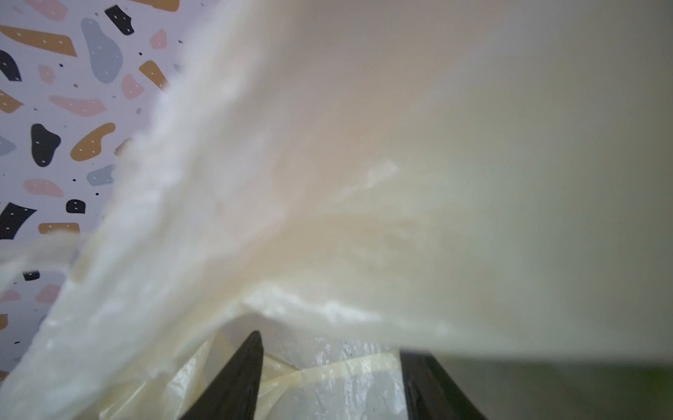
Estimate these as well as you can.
### Which lies at a shorter distance from the camera: the surface at (396,357) or the surface at (69,78)?
The surface at (396,357)

### Which is closer: the surface at (113,37), the surface at (401,401)?
The surface at (401,401)

### How much farther away does the surface at (71,104) sit than the surface at (259,405)? A rough figure will do.
13 centimetres

### Along the viewing direction, how far away is the surface at (71,110)? A rough figure will do.
31 centimetres

### Distance from the surface at (69,78) to the surface at (401,401)? A rough figure will do.
47 centimetres

### In the actual world, the surface at (71,104) is how far from the surface at (259,405)? A rough figure will do.
41 centimetres

